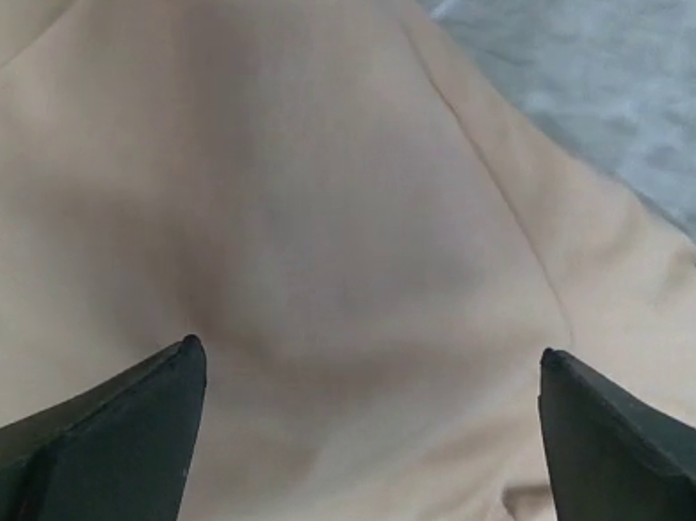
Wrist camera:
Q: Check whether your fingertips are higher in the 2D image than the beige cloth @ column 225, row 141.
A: no
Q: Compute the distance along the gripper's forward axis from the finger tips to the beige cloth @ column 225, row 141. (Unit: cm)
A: 5.7
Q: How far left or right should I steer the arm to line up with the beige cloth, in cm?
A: left 3.8
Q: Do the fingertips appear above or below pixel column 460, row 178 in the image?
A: below
